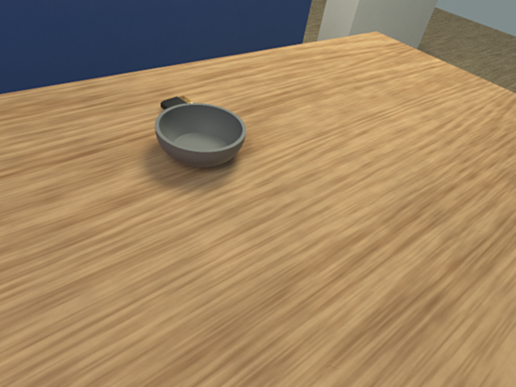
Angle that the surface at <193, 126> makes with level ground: 50 degrees
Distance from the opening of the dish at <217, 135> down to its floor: 3.5 centimeters
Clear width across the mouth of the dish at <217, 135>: 10.5 centimeters
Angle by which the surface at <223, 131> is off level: 53 degrees
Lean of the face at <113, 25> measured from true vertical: 0 degrees
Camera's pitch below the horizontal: 41 degrees
